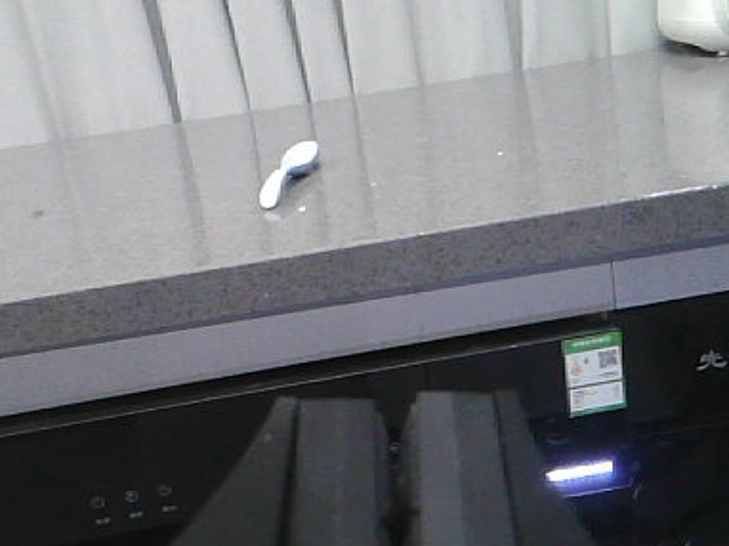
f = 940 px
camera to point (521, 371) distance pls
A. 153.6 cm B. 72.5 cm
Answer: B.
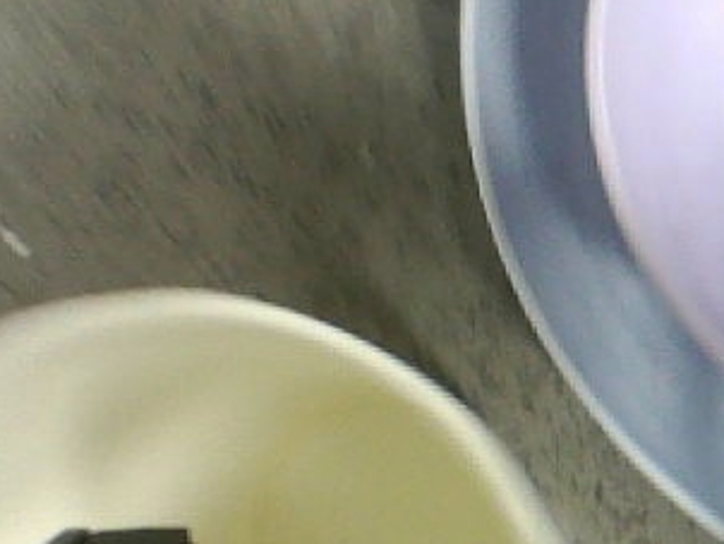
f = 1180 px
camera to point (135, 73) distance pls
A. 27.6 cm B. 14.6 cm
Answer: A.
